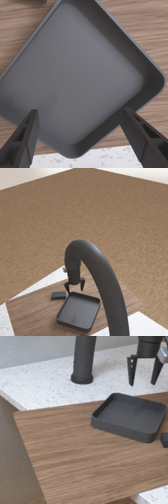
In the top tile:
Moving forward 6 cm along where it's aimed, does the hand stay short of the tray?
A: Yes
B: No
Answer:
A
